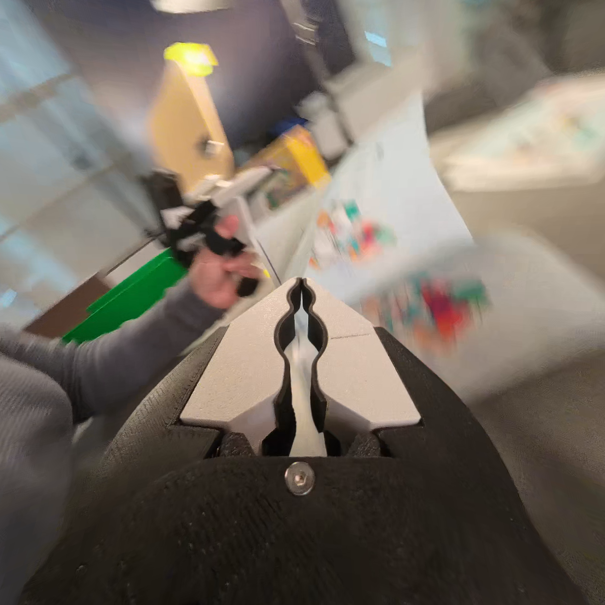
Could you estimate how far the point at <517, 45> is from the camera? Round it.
About 150 cm.

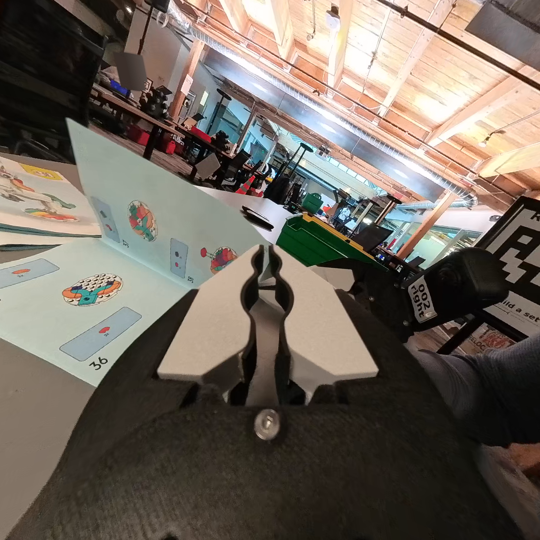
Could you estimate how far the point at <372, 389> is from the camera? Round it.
About 6 cm.

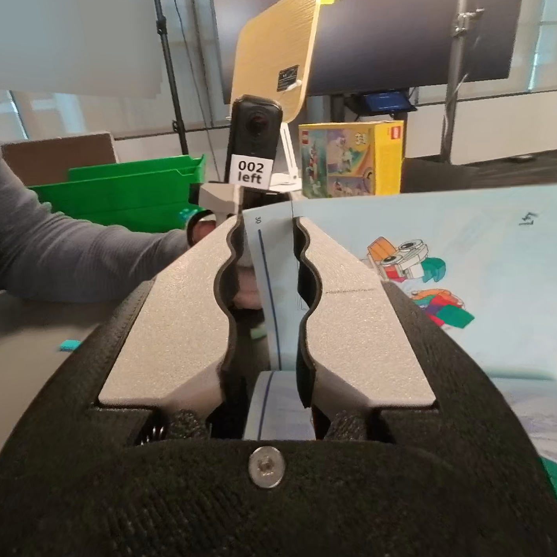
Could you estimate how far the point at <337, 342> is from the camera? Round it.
About 8 cm.

